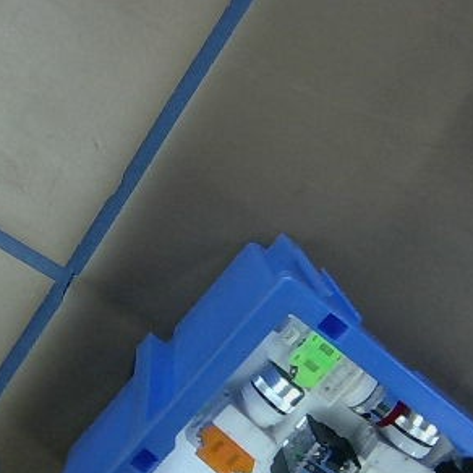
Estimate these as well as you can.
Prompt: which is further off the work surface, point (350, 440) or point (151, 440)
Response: point (151, 440)

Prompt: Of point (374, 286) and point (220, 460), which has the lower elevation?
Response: point (374, 286)

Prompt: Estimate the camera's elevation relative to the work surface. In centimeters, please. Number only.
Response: 42.7

